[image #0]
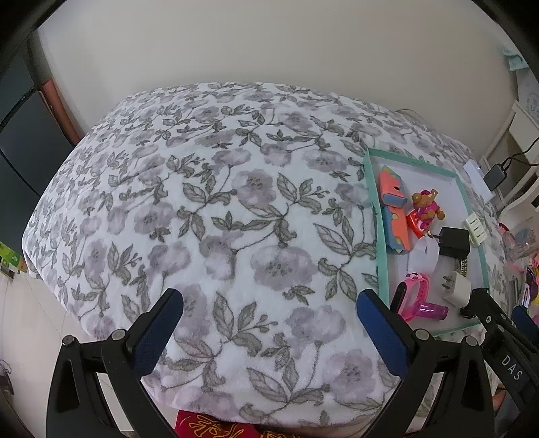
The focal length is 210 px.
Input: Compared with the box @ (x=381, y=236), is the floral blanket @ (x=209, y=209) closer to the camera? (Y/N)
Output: N
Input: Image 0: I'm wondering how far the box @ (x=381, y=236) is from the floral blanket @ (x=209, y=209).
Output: approximately 234 mm
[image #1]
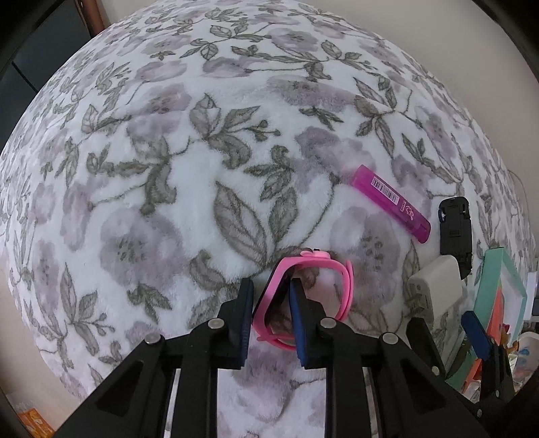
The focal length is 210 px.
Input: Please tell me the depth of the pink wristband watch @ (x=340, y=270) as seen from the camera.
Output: approximately 122 mm
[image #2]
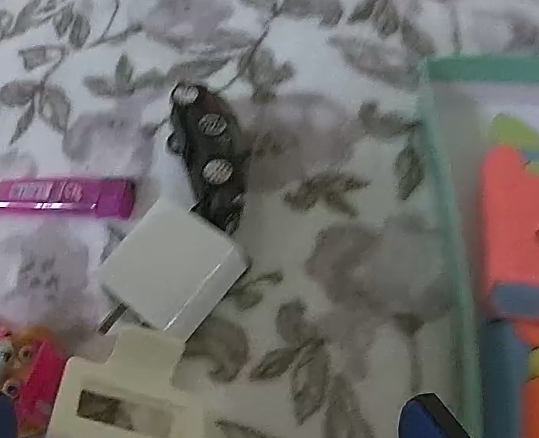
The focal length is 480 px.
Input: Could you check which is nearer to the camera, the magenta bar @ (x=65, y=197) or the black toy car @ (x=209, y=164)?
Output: the black toy car
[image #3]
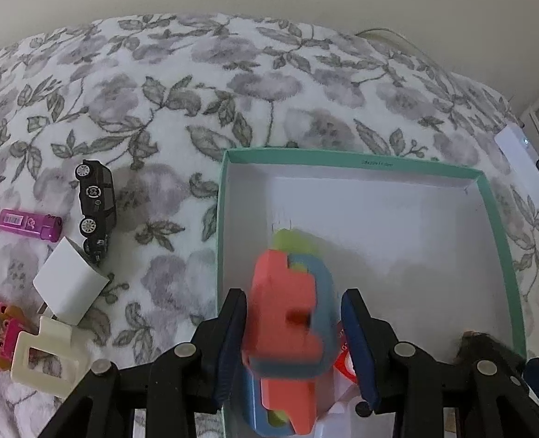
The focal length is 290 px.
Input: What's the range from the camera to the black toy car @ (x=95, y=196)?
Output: approximately 164 mm
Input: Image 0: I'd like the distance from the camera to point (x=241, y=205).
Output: approximately 285 mm
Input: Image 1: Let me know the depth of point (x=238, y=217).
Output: approximately 130 mm
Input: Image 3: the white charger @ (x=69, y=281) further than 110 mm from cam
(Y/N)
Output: Y
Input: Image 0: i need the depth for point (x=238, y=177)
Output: approximately 309 mm
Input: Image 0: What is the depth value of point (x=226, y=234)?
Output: approximately 265 mm
